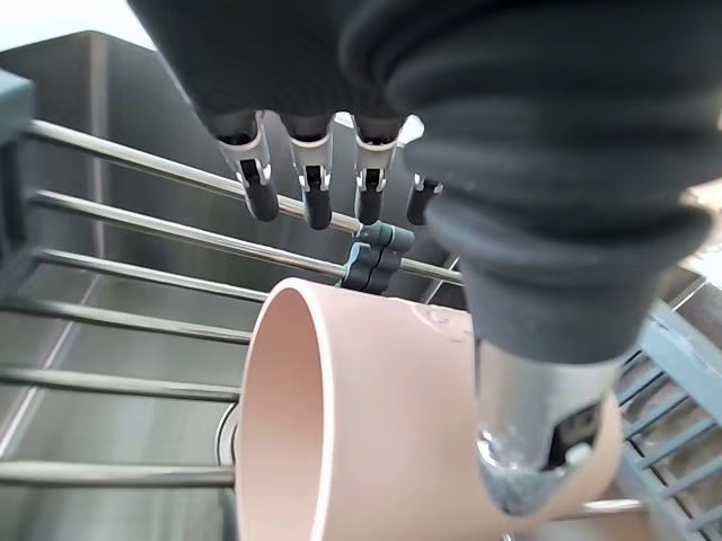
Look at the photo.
Estimate depth: point (387, 143). [mm]
139
Estimate depth: point (558, 487). [mm]
70
Estimate depth: point (500, 371). [mm]
63
